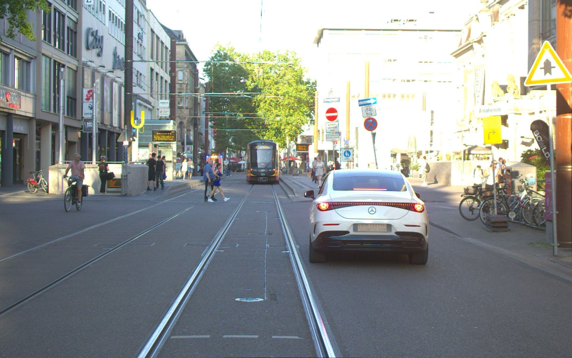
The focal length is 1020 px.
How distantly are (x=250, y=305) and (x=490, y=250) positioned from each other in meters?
9.11

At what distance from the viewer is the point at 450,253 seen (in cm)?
1826

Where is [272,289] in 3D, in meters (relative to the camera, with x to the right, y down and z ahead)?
(-0.14, 1.40, 12.56)

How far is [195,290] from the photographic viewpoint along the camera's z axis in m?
12.5

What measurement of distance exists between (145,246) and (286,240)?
10.8 ft

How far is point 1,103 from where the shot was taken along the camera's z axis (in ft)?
163

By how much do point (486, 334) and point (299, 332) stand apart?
69.2 inches

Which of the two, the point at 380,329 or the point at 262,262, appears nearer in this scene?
the point at 380,329

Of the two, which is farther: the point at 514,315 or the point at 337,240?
the point at 337,240

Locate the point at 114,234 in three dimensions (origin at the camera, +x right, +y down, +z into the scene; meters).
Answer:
(-3.67, 1.26, 22.14)

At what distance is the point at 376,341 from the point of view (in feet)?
29.5

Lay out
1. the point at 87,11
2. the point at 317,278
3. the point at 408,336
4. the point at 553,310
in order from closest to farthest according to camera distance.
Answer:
the point at 408,336 → the point at 553,310 → the point at 317,278 → the point at 87,11

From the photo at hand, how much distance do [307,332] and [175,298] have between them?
2789 mm

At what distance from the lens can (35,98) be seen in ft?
187

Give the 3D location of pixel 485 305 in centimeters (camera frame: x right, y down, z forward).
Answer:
(228, 146, 1155)

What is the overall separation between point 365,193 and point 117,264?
391 centimetres

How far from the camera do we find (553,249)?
63.3 ft

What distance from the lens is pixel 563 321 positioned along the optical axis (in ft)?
33.8

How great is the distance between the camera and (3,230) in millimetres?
21795

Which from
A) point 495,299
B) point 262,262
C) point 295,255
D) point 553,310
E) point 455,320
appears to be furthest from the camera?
point 295,255

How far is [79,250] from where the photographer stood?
1789 cm

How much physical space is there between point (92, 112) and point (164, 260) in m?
58.4

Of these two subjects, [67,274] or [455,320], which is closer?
[455,320]
